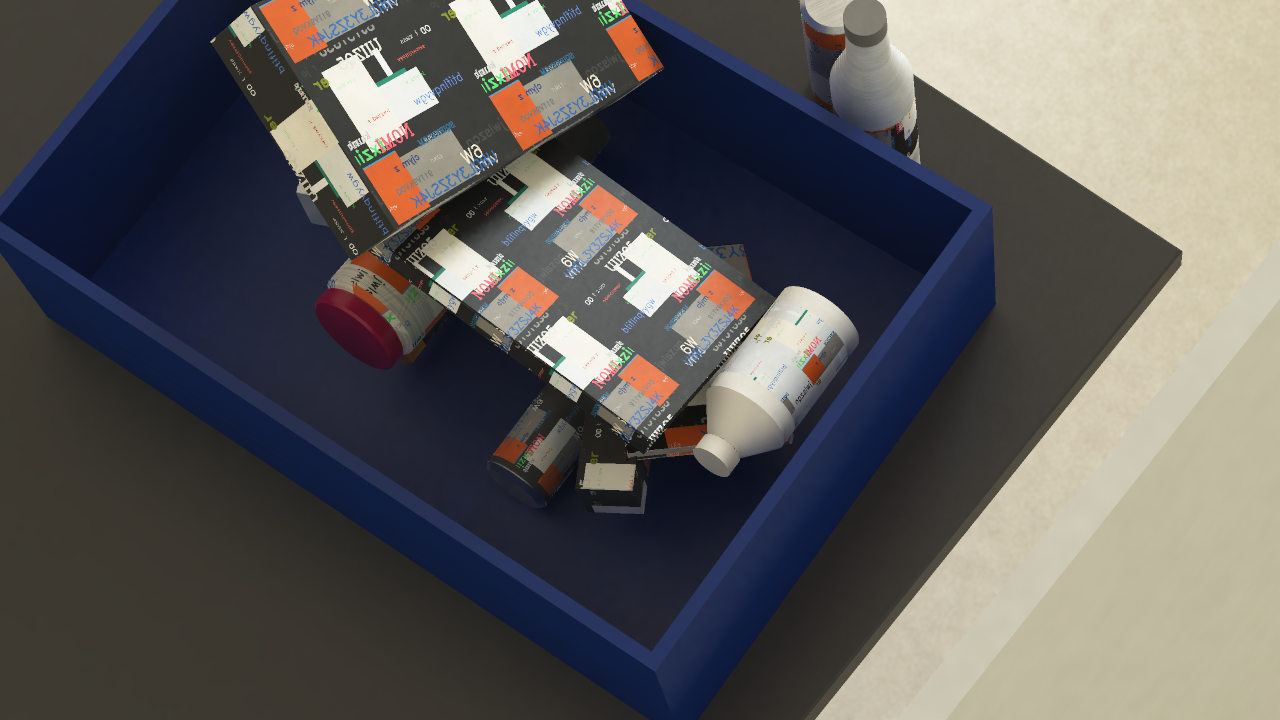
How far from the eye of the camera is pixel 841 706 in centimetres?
299.5

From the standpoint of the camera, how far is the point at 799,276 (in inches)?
92.38

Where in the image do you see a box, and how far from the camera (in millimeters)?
[423,93], 2125 millimeters

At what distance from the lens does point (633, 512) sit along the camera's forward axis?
2.220 meters

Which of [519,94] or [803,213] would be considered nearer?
[519,94]

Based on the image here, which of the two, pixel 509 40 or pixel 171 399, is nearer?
pixel 509 40

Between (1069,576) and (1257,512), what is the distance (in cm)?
41.7

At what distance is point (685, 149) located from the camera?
239.8 centimetres

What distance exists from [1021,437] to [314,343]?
53.3cm

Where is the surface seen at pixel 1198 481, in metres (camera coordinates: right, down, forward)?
(0.319, 0.069, 1.800)

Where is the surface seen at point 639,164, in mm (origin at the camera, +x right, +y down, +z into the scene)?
(0, -149, 2398)

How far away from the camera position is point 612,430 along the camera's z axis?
6.944 ft

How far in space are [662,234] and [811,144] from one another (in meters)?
0.134

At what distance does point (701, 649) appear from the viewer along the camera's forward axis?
213.6cm

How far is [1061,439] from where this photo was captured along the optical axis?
307.2 cm

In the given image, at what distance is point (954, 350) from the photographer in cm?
229.0

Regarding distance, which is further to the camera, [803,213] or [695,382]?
[803,213]

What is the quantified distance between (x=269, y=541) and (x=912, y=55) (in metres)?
1.173
